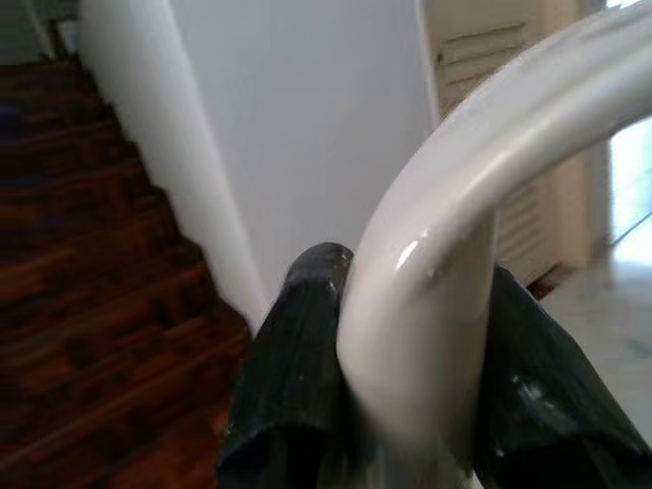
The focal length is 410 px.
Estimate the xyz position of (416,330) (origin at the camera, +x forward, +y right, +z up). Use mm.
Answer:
(56, 12, -12)

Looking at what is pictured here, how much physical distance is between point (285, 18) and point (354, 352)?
0.896 m

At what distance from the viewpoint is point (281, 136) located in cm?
84.9

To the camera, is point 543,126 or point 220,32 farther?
point 220,32

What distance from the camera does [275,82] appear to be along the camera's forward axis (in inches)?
32.67

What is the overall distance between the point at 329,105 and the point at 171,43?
1.080 ft

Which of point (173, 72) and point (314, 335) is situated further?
point (173, 72)

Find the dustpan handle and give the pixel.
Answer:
[438, 307]

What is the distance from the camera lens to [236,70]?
0.797 metres

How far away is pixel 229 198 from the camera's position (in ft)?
2.705

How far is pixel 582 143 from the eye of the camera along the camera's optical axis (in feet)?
0.229

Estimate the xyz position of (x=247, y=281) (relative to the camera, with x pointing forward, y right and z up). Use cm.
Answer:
(91.7, -17.7, -9.0)

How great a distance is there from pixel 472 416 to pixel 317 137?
861mm

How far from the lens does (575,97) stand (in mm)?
66

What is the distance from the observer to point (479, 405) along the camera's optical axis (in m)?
0.061

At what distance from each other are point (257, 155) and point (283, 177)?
7.2 centimetres

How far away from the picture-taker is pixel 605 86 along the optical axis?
0.214ft
